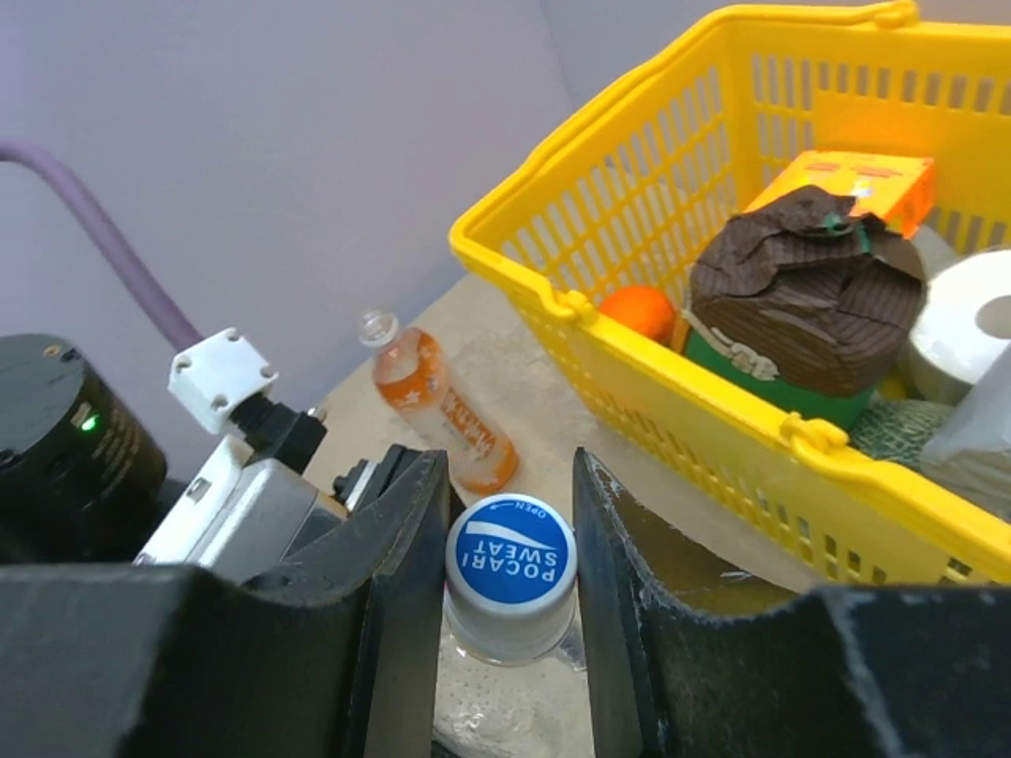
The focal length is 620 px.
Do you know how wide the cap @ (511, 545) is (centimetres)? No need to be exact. 3 cm.
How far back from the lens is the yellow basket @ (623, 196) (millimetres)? 517 mm.
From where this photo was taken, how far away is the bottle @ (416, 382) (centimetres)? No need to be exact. 47 cm.
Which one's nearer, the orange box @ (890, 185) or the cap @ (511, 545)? The cap.
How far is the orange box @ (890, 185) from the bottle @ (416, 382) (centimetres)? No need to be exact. 37 cm.
